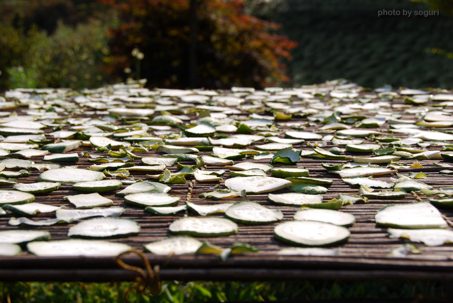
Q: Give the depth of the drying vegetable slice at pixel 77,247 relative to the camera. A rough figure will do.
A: I'd estimate 57 centimeters.
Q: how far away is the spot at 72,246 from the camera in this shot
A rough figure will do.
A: The spot at 72,246 sits about 58 centimeters away.
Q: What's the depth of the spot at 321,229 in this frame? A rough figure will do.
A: About 60 centimeters from the camera.
